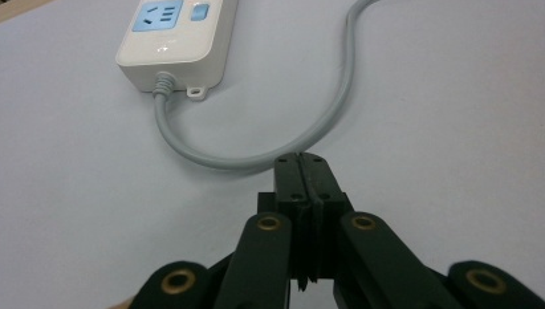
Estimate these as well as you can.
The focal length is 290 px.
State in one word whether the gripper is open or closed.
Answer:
closed
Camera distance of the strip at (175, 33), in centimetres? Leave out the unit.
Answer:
20.3
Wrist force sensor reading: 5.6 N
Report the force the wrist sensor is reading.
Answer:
5.6 N
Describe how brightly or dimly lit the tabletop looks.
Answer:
fairly evenly lit, slightly dim
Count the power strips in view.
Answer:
one
